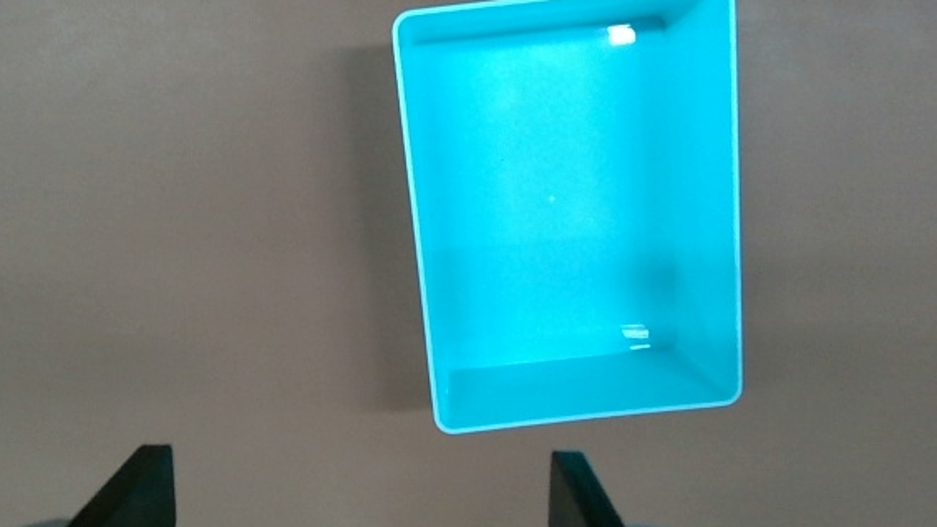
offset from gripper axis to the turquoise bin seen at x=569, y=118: right by 153 mm; up by 108 mm
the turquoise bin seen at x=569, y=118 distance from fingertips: 448 mm
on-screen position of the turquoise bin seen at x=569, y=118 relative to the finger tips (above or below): above
